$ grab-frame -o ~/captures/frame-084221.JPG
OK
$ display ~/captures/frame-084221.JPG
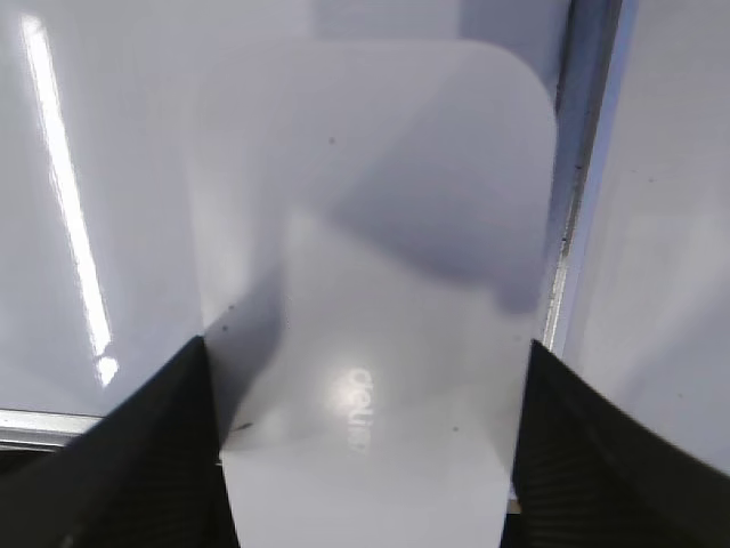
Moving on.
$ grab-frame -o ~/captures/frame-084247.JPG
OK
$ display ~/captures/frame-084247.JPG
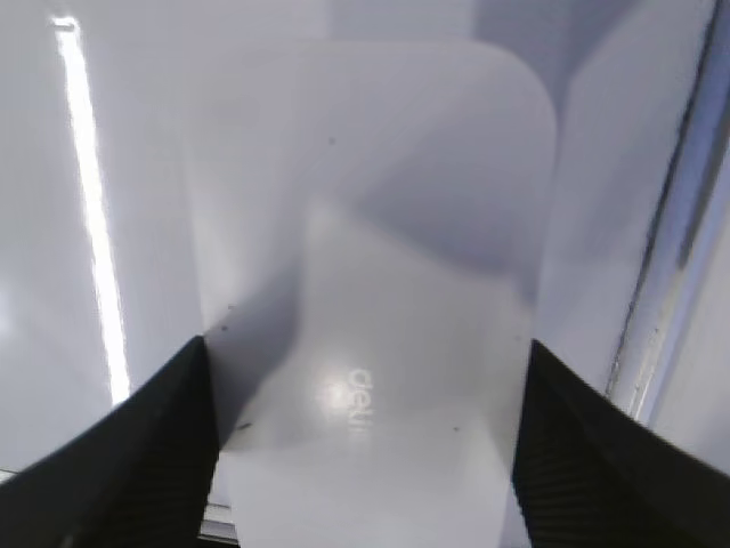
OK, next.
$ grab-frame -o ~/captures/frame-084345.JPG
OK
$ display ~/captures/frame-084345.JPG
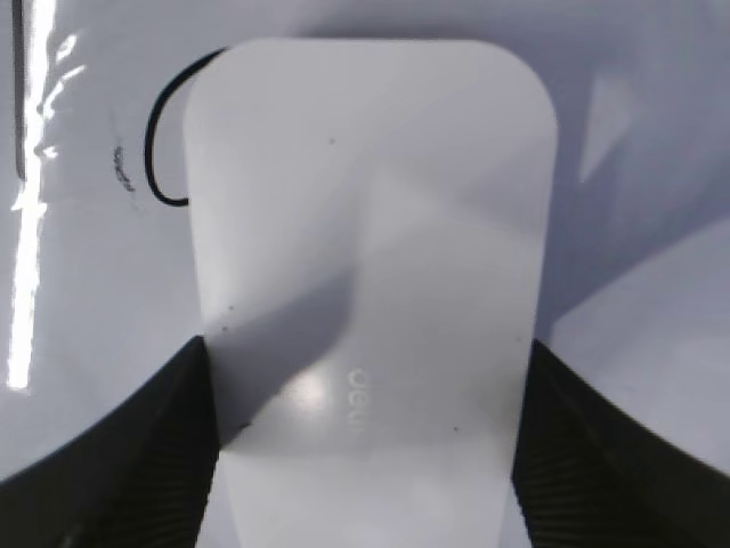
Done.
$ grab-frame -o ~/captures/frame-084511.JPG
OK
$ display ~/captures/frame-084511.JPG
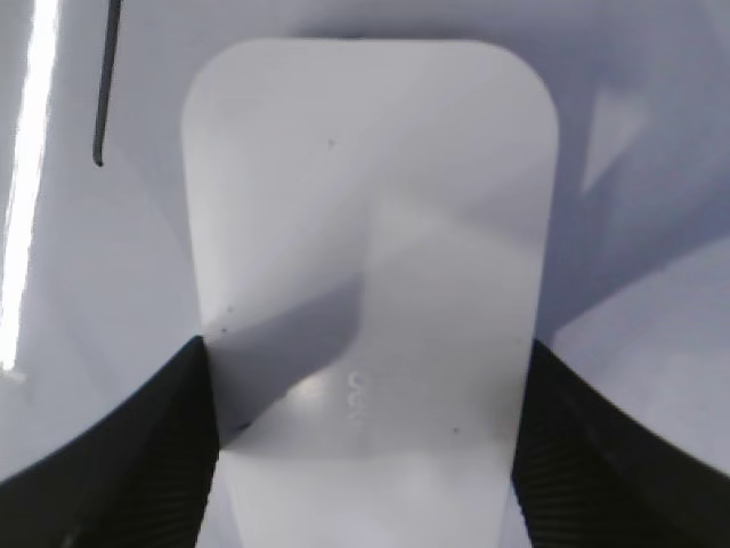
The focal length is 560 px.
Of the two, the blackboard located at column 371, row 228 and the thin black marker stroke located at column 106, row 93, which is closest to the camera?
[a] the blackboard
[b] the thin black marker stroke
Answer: a
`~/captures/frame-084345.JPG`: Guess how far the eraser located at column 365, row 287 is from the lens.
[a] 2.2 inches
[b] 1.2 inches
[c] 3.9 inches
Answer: c
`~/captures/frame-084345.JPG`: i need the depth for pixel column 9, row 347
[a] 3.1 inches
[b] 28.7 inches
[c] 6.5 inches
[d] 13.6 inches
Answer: c
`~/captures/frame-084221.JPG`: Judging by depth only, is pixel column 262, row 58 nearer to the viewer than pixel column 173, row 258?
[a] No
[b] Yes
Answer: b
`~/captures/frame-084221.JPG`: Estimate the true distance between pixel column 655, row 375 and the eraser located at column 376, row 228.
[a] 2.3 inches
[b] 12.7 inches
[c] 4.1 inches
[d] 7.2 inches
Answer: d
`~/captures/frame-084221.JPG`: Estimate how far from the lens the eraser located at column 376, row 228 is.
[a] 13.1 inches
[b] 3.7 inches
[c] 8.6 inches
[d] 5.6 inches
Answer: b
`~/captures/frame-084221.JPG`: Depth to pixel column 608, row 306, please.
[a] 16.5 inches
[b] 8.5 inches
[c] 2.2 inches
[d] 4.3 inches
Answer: b
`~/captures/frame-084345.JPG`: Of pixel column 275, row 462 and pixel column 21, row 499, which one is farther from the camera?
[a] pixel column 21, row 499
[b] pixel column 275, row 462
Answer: b
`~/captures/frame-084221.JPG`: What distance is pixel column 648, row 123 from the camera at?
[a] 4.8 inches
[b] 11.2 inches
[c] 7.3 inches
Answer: c
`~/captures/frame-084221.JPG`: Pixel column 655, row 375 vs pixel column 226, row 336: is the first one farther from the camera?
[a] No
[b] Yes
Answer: b
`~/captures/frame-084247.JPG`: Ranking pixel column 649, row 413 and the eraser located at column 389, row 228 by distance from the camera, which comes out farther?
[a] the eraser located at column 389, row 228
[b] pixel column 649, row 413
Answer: b
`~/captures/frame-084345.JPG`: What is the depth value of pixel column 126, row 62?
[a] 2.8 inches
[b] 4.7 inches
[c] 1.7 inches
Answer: b
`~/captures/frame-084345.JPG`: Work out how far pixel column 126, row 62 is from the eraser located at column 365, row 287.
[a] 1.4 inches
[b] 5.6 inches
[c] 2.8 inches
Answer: c
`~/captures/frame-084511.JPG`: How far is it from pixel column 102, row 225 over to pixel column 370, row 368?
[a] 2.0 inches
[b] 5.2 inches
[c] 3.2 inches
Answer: c
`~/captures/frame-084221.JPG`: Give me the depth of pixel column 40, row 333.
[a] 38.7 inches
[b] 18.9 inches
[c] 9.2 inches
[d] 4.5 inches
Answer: c
